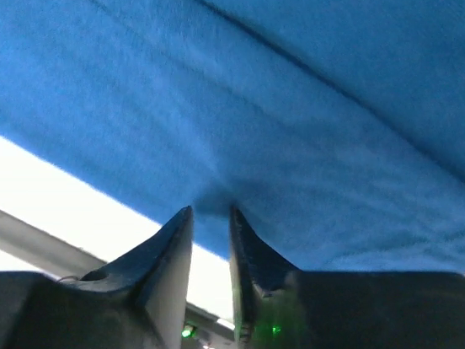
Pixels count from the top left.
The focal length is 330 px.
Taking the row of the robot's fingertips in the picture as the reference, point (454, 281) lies below it.
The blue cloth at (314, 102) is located 7.1 centimeters from the end effector's fingertips.
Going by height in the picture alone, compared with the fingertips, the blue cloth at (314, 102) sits higher.
